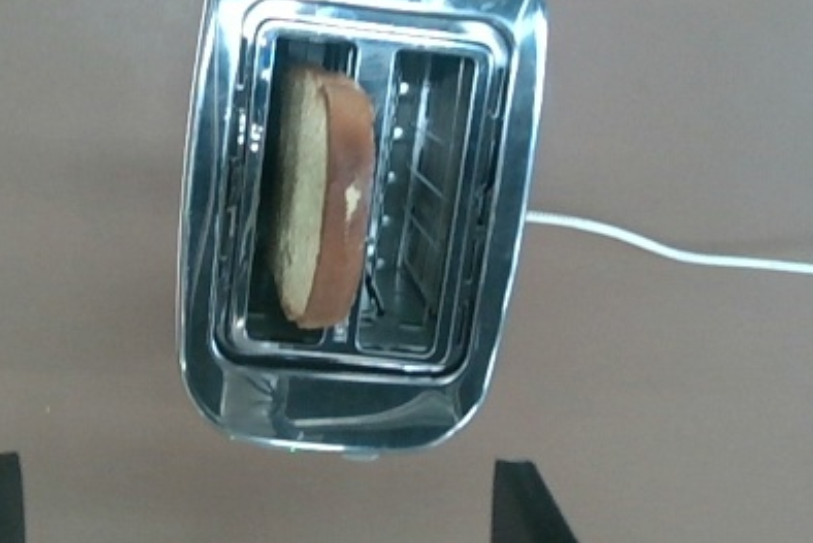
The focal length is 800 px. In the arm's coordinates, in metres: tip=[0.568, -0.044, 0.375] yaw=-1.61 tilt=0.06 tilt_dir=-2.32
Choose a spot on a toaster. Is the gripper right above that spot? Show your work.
Toaster: pixel (411, 3)
Going straight down, the gripper lands at: (272, 253)
Offset right in the picture ≈ 0.062 m
Offset up in the picture ≈ 0.110 m
Picture right, in the arm's axes = (cos(yaw), sin(yaw)) = (cos(-1.61), sin(-1.61)) = (-0.039, -0.999)
Picture up, in the arm's axes = (-sin(yaw), cos(yaw)) = (0.999, -0.039)
Move = offset right · picture right + offset up · picture up = 0.062 · (-0.039, -0.999) + 0.110 · (0.999, -0.039) = (0.107, -0.066) m
New position = tip + move = (0.568, -0.044) + (0.107, -0.066) = (0.675, -0.110) m
Distance to move = √(0.107² + (-0.066)²) = 0.126 m
Lined up (within 0.02 m)? 0.126 ≥ 0.02, so no
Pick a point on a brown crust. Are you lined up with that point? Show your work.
Brown crust: pixel (339, 271)
Going straight down, the gripper lands at: (272, 253)
Offset right in the picture ≈ 0.027 m
Offset up in the picture ≈ 0.004 m
Picture right, in the arm's axes = (cos(yaw), sin(yaw)) = (cos(-1.61), sin(-1.61)) = (-0.039, -0.999)
Picture up, in the arm's axes = (-sin(yaw), cos(yaw)) = (0.999, -0.039)
Move = offset right · picture right + offset up · picture up = 0.027 · (-0.039, -0.999) + 0.004 · (0.999, -0.039) = (0.003, -0.027) m
New position = tip + move = (0.568, -0.044) + (0.003, -0.027) = (0.571, -0.071) m
Distance to move = √(0.003² + (-0.027)²) = 0.027 m
Lined up (within 0.02 m)? 0.027 ≥ 0.02, so no
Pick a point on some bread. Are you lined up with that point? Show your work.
Bread: pixel (324, 133)
Going straight down, the gripper lands at: (272, 253)
Offset right in the picture ≈ 0.022 m
Offset up in the picture ≈ 0.057 m
Picture right, in the arm's axes = (cos(yaw), sin(yaw)) = (cos(-1.61), sin(-1.61)) = (-0.039, -0.999)
Picture up, in the arm's axes = (-sin(yaw), cos(yaw)) = (0.999, -0.039)
Move = offset right · picture right + offset up · picture up = 0.022 · (-0.039, -0.999) + 0.057 · (0.999, -0.039) = (0.056, -0.024) m
New position = tip + move = (0.568, -0.044) + (0.056, -0.024) = (0.624, -0.068) m
Distance to move = √(0.056² + (-0.024)²) = 0.061 m
Lined up (within 0.02 m)? 0.061 ≥ 0.02, so no
